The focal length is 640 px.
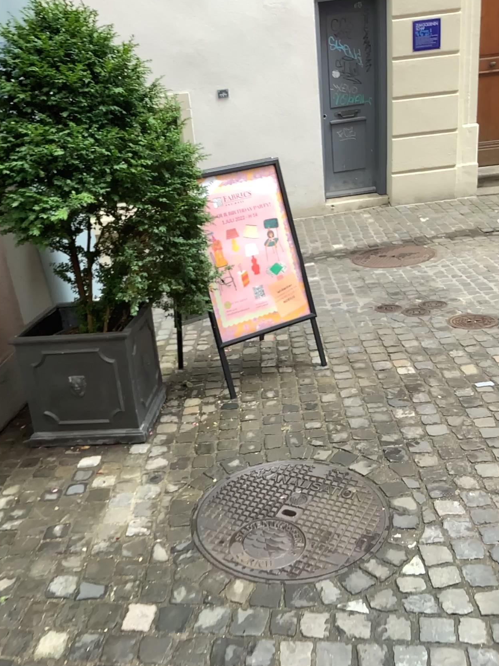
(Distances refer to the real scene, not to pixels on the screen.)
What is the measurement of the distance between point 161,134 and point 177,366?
4.68 feet

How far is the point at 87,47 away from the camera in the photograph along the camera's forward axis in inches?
102

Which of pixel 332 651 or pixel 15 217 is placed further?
pixel 15 217

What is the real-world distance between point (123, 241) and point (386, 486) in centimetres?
159

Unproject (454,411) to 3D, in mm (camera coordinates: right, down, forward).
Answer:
(926, 356, 2892)

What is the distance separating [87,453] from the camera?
114 inches

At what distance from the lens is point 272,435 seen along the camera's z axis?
2.88m

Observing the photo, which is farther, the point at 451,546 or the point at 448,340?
the point at 448,340

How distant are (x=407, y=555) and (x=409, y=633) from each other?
0.31 metres

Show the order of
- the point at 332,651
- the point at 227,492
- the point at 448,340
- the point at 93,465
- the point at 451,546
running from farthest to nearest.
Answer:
1. the point at 448,340
2. the point at 93,465
3. the point at 227,492
4. the point at 451,546
5. the point at 332,651

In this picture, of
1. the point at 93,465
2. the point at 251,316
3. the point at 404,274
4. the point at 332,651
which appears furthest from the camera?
the point at 404,274

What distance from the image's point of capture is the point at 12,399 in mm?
3258

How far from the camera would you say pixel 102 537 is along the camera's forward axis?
7.54ft

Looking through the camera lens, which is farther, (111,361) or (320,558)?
(111,361)

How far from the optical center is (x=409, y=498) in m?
2.34

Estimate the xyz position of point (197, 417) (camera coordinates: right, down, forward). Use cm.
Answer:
(-25, 42, 313)

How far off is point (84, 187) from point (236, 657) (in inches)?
68.9

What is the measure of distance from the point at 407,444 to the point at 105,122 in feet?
6.02

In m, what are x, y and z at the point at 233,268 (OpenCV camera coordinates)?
(-0.08, -0.34, 3.33)

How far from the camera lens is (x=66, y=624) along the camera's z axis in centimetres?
192

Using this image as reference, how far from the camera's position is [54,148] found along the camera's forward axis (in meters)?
2.41

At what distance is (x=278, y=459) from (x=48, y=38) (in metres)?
1.97

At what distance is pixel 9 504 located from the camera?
2.54 meters
